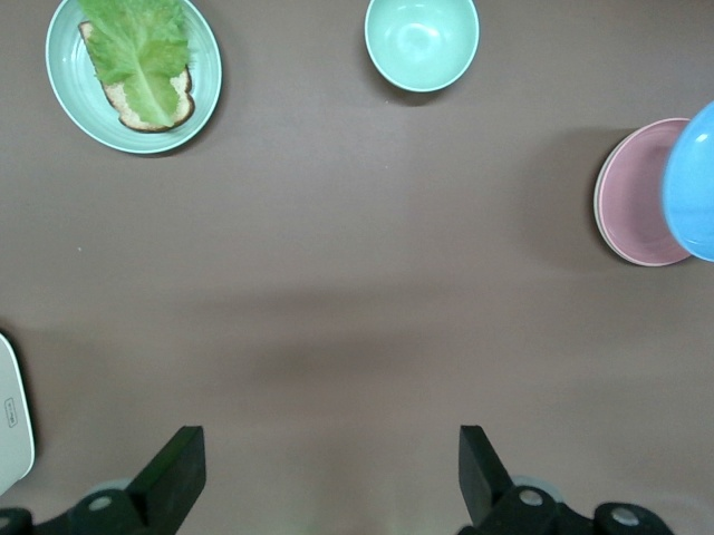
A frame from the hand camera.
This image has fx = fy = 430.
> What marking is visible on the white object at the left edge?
A small rounded rectangular outline
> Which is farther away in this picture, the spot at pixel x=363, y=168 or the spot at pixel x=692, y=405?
the spot at pixel x=692, y=405
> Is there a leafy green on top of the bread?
Yes, a green lettuce leaf is lying on the bread.
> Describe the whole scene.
A grayish-brown surface is seen from above, with two black gripper parts reaching in from the bottom edge. A slice of bread with lettuce sits on a light green plate at the upper left, and an empty mint green bowl is at the top. At the right are stacked pink and blue dishes, and part of a white object with rounded corners shows at the left edge.
